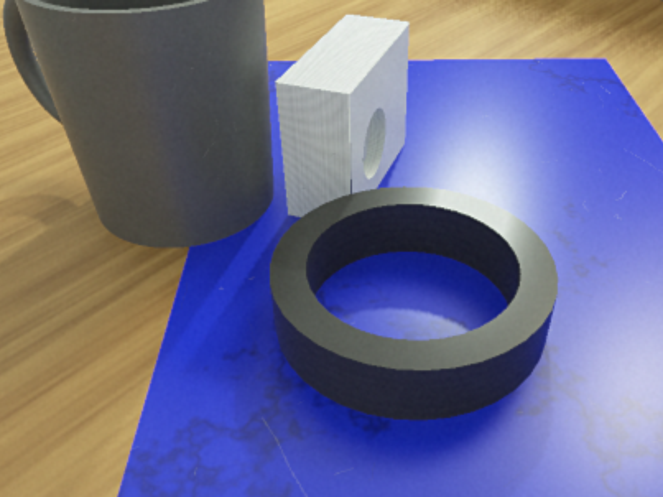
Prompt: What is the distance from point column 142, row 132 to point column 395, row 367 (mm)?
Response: approx. 130 mm

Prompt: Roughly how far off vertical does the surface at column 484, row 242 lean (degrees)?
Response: approx. 0 deg

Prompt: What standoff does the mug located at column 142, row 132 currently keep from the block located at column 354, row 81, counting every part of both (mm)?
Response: approx. 7 mm

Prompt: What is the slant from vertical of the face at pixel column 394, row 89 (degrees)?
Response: approx. 0 deg

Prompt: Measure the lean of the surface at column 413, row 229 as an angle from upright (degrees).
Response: approx. 0 deg

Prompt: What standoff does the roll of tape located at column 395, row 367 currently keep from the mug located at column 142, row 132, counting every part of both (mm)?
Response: approx. 37 mm

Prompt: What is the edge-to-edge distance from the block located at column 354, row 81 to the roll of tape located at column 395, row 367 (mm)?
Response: approx. 9 mm

